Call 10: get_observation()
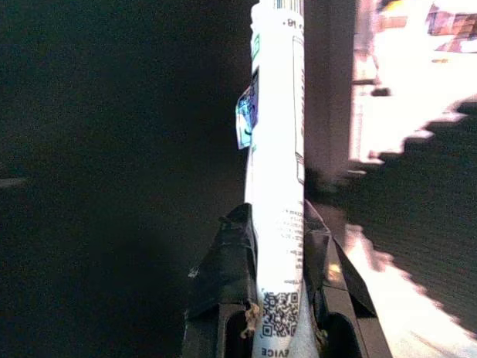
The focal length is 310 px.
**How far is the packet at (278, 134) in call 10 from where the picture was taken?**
8.3cm.

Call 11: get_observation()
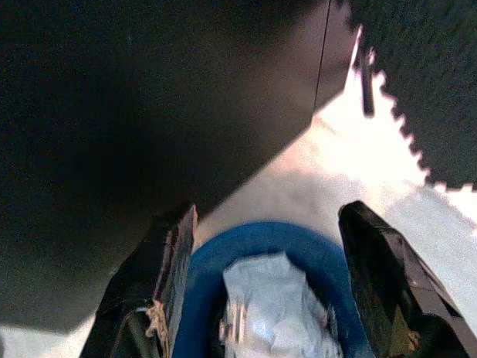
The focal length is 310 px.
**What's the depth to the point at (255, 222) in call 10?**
8.0cm.

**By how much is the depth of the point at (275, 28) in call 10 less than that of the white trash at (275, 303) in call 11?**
39.5cm.

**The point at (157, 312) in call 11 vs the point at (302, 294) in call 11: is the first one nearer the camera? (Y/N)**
Y.

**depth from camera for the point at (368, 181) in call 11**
71.7cm.

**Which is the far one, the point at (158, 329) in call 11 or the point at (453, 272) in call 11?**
The point at (453, 272) in call 11.

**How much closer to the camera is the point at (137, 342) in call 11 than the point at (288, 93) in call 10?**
2.2cm.

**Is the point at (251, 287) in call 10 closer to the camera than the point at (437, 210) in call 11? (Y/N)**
Y.

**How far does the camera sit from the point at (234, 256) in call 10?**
7.4cm.

